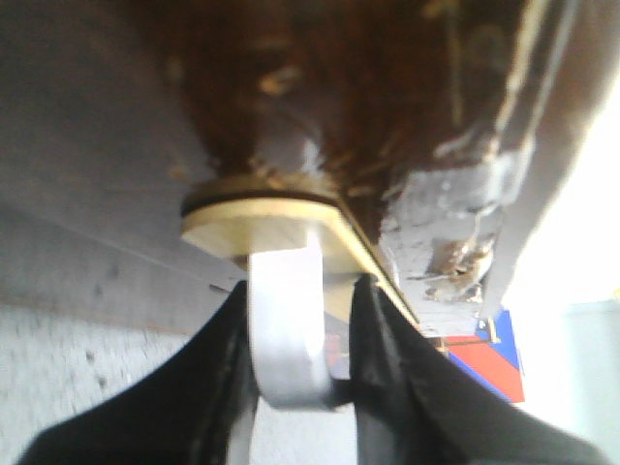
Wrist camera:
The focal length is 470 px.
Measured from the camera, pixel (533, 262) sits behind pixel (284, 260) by 11.0 centimeters.
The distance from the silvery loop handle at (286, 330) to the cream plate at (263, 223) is 2.2 centimeters.
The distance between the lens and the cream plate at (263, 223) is 8.2 centimeters.
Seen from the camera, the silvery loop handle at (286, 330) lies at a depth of 8.9 centimeters.
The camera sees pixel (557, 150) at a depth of 7.7 centimeters.
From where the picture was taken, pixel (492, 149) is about 7.3 centimeters away.
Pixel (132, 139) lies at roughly 6.7 centimeters from the camera.
